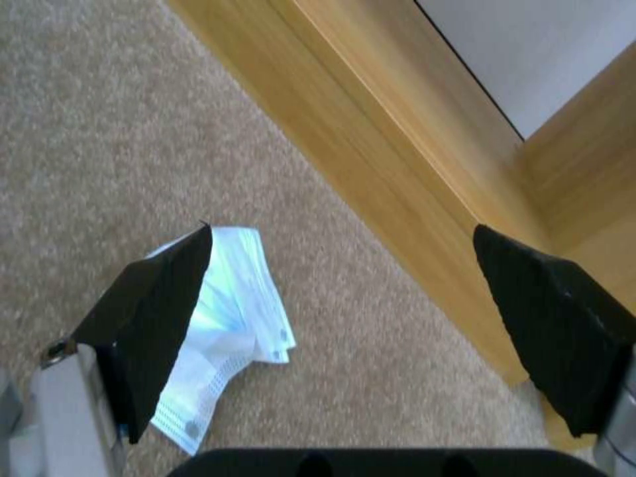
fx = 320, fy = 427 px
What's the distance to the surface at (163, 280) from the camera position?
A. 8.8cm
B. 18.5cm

A

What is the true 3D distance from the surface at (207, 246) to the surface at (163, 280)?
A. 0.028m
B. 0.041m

A

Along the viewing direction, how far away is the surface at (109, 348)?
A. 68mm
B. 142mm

A

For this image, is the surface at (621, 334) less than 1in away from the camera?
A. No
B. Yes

A

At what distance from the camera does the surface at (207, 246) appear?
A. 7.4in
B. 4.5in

B

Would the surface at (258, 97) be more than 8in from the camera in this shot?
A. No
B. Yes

B

